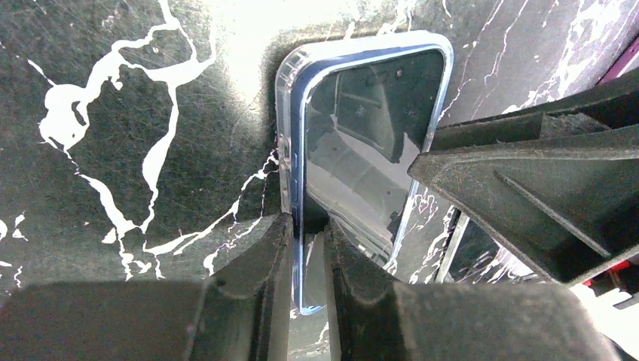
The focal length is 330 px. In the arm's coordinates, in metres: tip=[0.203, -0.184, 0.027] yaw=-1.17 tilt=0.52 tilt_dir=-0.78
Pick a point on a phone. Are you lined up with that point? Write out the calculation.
Phone: pixel (360, 86)
Spot straight below the gripper: (308, 222)
Gap right in the picture ~ 0.020 m
Gap up in the picture ~ 0.062 m
Picture right, in the arm's axes = (cos(yaw), sin(yaw)) = (cos(-1.17), sin(-1.17)) = (0.390, -0.921)
Picture up, in the arm's axes = (-sin(yaw), cos(yaw)) = (0.921, 0.390)
Move = gap right * picture right + gap up * picture up = 0.020 * (0.390, -0.921) + 0.062 * (0.921, 0.390) = (0.065, 0.006) m
New position = tip + move = (0.203, -0.184) + (0.065, 0.006) = (0.268, -0.178) m
Distance to move = sqrt(0.065**2 + 0.006**2) = 0.065 m
Lined up (within 0.02 m)? 0.065 >= 0.02, so no
